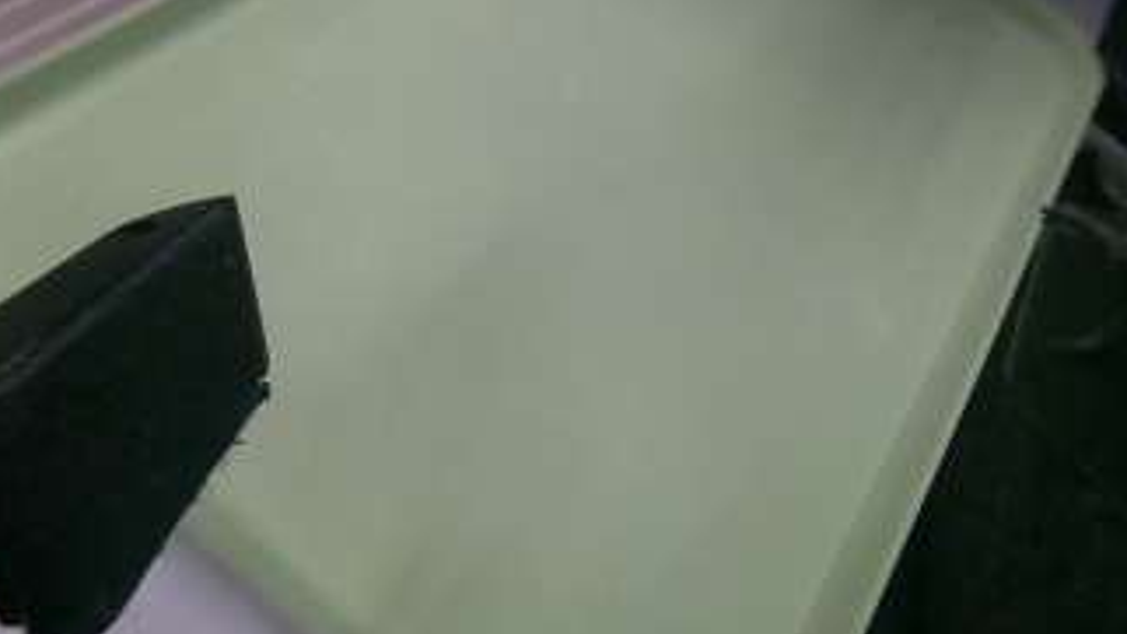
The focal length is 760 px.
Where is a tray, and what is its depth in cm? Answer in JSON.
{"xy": [631, 131], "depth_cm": 26.2}
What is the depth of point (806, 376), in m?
0.233
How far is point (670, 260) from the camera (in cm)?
24.1
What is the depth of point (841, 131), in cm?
28.8
